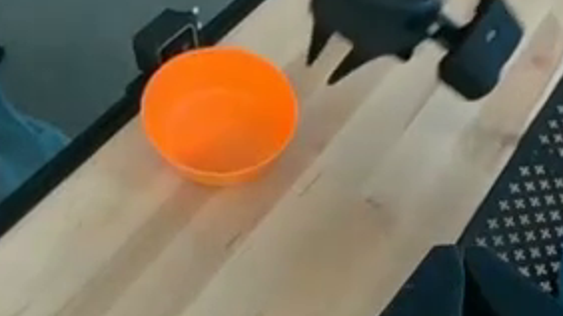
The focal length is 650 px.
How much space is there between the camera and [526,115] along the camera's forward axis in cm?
60.3

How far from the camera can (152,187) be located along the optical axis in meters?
0.55

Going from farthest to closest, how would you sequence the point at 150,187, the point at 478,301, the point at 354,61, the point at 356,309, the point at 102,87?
the point at 102,87 > the point at 150,187 > the point at 356,309 > the point at 354,61 > the point at 478,301

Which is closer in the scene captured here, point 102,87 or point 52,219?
point 52,219

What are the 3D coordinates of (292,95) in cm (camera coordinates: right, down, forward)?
(1.1, -5.1, 54.3)

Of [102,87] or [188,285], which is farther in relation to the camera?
[102,87]

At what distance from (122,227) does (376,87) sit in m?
0.25

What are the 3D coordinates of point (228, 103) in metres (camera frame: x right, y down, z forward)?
(-0.042, -0.047, 0.582)

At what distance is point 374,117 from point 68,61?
1189mm

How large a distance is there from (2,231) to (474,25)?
1.214ft

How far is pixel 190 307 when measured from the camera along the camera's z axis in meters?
0.50

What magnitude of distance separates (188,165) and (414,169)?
0.621 ft

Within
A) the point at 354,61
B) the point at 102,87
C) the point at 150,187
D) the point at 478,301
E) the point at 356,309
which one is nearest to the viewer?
the point at 478,301

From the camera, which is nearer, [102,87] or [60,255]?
[60,255]

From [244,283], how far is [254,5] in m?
0.28

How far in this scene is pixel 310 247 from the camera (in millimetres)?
527

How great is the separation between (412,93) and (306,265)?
0.650 ft

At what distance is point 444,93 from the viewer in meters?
0.61

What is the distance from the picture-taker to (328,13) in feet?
1.36

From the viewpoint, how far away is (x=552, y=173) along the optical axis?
416 mm

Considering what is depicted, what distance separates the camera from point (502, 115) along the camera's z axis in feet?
1.97

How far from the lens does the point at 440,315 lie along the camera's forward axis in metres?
0.08

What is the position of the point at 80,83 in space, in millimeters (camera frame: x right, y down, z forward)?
(-439, -168, 1594)
